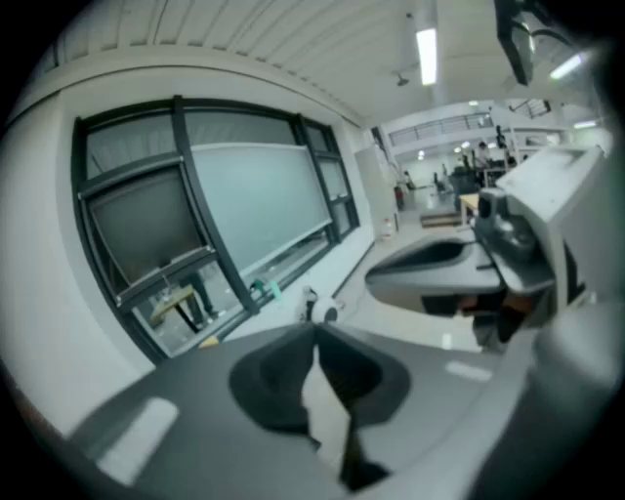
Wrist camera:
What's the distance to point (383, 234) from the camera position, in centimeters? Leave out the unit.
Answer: 267.7
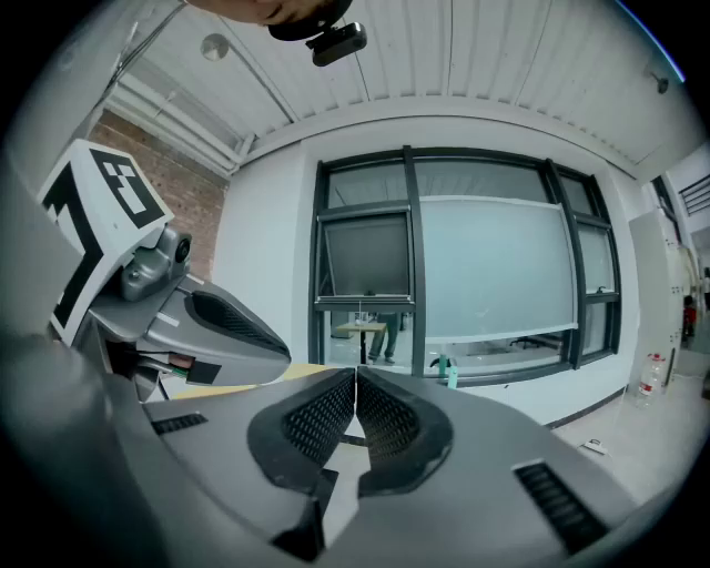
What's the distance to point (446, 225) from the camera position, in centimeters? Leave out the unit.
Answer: 127.9
